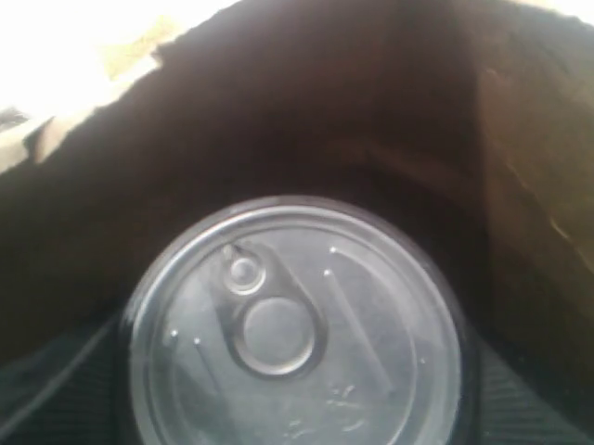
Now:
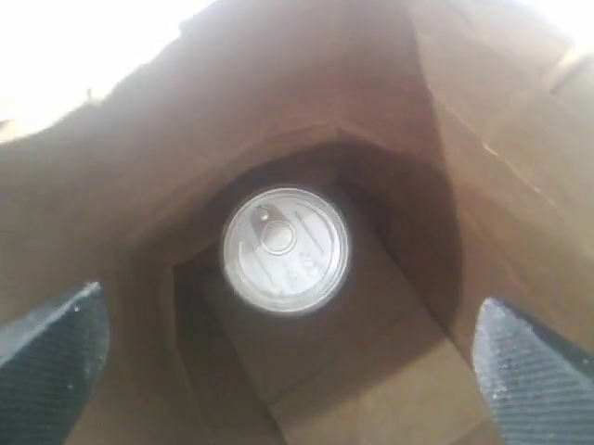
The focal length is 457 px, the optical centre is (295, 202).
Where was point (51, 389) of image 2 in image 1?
on the gripper
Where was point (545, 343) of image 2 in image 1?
on the gripper
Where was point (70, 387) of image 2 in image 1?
on the gripper
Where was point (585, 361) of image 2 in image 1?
on the gripper
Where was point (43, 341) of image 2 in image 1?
on the gripper
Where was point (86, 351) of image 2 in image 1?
on the gripper
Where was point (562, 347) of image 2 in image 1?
on the gripper
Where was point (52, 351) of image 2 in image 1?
on the gripper
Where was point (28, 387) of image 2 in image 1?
on the gripper
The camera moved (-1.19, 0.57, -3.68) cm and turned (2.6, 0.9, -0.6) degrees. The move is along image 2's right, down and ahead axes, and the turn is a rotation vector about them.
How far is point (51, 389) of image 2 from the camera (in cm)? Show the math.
Match in image 1: it moves with the camera, so can't triangulate
Depth by eye ~ 9.5 cm
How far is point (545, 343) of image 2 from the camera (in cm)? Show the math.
Match in image 1: it moves with the camera, so can't triangulate
Depth by eye ~ 9.4 cm
